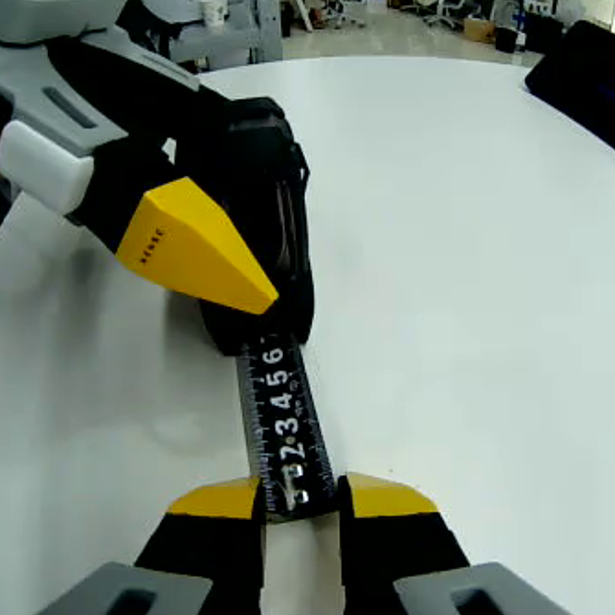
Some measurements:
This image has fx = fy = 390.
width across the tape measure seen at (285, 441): 2.4 cm
